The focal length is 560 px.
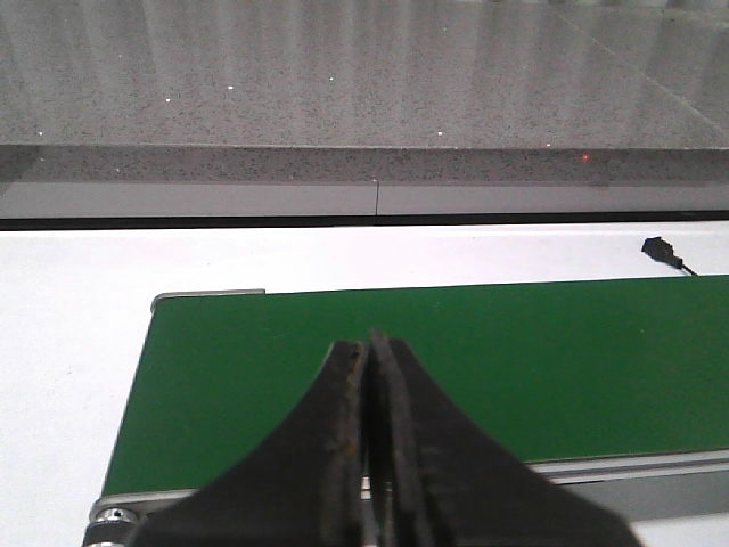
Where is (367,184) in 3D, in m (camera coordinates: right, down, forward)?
(0.002, -0.067, 0.584)

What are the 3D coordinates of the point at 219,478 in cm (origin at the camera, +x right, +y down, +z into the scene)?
(-1.7, 2.7, 6.7)

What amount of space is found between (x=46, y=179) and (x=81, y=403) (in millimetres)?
256

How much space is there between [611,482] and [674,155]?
0.396 m

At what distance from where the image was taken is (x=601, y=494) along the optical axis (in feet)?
1.068

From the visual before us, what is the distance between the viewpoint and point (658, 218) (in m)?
0.646

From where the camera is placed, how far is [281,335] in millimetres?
377

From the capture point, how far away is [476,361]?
36.4 centimetres

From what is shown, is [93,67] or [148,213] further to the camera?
[93,67]

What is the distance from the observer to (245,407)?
328 millimetres

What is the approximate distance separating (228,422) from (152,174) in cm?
32.3

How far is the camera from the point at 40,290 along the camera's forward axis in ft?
1.652

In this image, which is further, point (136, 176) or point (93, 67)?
point (93, 67)

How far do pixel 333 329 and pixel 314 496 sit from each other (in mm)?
324

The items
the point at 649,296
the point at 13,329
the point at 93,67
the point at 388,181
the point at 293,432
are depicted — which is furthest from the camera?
the point at 93,67

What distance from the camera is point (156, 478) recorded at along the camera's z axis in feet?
0.948

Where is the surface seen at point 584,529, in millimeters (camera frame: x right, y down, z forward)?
(22, 28, 56)

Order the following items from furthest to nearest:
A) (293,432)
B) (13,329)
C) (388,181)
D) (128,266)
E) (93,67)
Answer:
1. (93,67)
2. (388,181)
3. (128,266)
4. (13,329)
5. (293,432)

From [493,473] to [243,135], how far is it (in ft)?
1.751

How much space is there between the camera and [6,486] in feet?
1.163

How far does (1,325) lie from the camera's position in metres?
0.465

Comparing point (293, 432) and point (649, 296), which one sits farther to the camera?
point (649, 296)

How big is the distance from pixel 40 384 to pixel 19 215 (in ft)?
0.786
